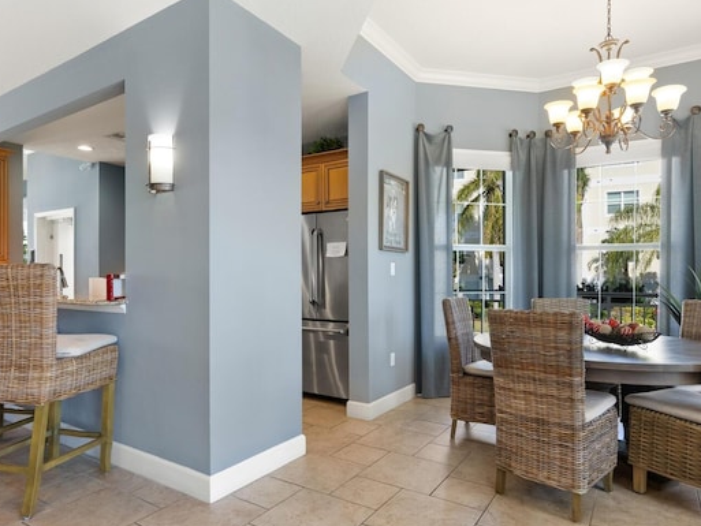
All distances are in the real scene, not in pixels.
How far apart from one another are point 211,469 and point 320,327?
1.98 metres

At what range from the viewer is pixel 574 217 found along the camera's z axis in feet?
15.0

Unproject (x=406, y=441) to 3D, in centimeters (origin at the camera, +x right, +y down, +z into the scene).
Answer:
(37, 121, 320)

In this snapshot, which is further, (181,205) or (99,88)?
(99,88)

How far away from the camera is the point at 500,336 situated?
7.65ft

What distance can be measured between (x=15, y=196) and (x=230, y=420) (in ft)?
13.8

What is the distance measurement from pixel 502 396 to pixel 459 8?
278 cm

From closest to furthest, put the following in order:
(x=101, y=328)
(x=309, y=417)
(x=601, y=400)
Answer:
(x=601, y=400) < (x=101, y=328) < (x=309, y=417)

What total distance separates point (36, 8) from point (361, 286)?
271 cm

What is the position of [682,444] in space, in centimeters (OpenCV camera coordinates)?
(157, 86, 231)

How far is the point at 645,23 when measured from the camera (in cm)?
385

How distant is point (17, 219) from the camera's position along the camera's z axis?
499 cm

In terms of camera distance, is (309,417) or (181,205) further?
(309,417)

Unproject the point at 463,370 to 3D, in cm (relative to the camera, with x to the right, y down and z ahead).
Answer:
(76, 73, 324)

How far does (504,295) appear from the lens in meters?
4.80

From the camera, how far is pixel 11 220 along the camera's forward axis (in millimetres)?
4955

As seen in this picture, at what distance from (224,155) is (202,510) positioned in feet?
5.74

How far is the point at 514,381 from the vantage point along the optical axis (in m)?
2.33

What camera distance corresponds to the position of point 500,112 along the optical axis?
15.7ft

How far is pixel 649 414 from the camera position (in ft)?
8.08

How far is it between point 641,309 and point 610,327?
2.12 metres

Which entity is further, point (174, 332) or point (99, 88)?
point (99, 88)

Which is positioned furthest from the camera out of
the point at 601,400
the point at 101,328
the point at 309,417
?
the point at 309,417
